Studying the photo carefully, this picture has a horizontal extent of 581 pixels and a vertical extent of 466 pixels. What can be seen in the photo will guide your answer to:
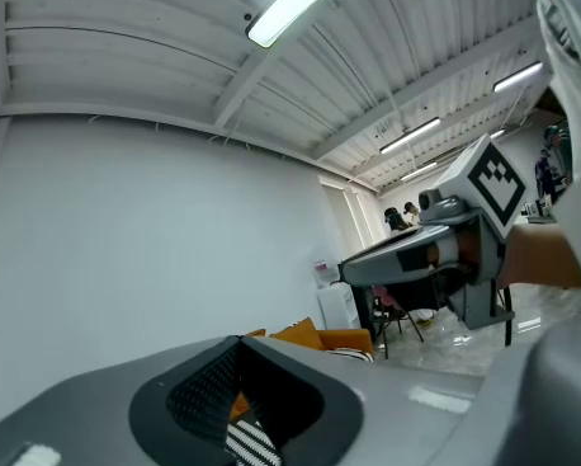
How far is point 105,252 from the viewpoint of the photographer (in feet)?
2.732

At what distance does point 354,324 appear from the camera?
2.083 metres

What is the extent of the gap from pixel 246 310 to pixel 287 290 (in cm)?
55.4

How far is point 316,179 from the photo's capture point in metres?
3.530

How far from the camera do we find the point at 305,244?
8.074 ft

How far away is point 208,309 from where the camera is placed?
1.234 m

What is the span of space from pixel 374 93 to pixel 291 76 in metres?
1.348

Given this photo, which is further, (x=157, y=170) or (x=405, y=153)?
(x=405, y=153)

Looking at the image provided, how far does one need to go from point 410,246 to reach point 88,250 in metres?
1.428

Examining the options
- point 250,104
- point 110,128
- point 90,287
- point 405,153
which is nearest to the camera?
point 90,287

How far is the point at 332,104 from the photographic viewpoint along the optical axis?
2.380m

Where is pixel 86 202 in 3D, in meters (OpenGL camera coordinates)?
(-1.303, 0.237, -0.811)

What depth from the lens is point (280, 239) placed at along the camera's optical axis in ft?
7.012

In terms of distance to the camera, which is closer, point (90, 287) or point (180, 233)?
point (90, 287)

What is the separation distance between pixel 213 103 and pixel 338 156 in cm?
291.0

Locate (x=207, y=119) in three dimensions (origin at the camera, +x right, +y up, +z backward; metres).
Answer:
(-0.782, 1.165, -1.666)

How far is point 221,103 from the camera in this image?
161.3 cm

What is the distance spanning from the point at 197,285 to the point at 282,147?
7.079ft

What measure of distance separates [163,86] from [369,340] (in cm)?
277.3

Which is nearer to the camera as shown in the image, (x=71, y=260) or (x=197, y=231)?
(x=71, y=260)

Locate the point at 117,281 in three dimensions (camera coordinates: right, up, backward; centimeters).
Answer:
(-103.2, -28.5, -83.3)

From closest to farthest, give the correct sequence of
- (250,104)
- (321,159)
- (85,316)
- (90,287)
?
(85,316), (90,287), (250,104), (321,159)

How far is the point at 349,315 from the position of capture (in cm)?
206.4
